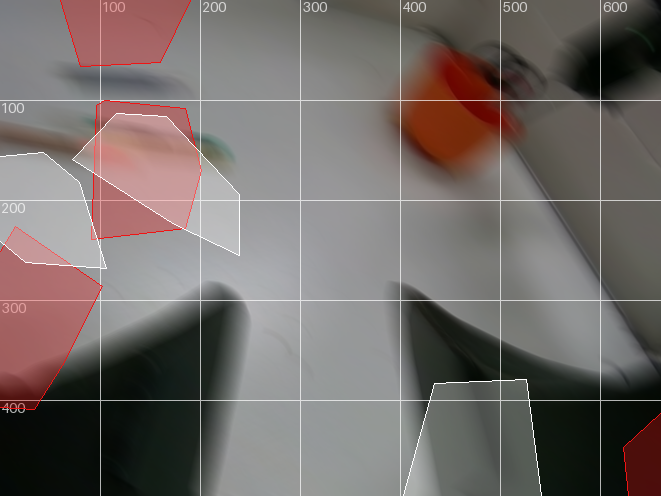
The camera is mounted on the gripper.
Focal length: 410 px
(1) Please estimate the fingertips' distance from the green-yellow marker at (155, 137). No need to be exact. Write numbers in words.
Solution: Twenty-nine centimetres.
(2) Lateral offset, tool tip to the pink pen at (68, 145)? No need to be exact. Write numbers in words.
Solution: Left by twenty centimetres.
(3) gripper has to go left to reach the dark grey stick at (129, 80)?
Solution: Yes.
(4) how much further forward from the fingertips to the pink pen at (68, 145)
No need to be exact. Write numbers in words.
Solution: Nineteen centimetres.
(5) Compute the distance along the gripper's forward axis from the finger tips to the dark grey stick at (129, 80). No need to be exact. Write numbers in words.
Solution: Twenty-eight centimetres.
